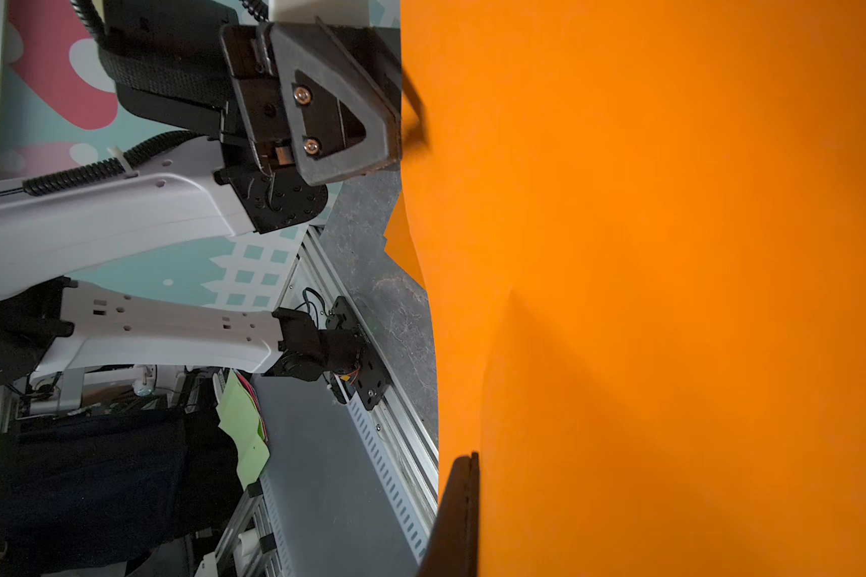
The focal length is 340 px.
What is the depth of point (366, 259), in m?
0.59
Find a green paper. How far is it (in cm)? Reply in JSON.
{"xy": [240, 420], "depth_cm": 83.1}
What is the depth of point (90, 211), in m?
0.23
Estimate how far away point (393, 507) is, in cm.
48.8
